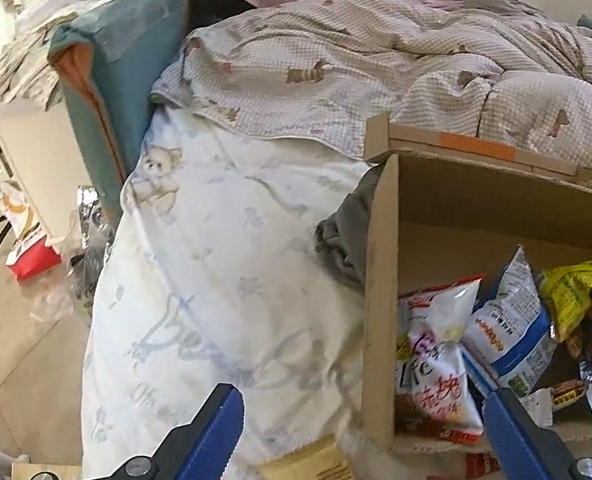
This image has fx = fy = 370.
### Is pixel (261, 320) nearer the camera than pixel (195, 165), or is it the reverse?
pixel (261, 320)

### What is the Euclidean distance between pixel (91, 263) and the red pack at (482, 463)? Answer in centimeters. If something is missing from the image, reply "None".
78.2

